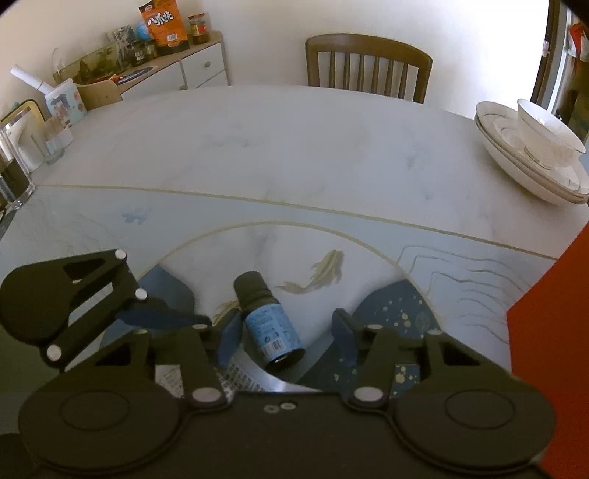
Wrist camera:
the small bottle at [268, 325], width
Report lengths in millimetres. Best guess: 21 millimetres.
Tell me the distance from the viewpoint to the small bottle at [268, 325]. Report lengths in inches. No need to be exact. Its depth is about 5 inches.
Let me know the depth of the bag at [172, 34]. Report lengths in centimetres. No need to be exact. Approximately 70 centimetres.
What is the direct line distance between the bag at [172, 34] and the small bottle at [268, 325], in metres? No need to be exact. Approximately 1.09 metres.
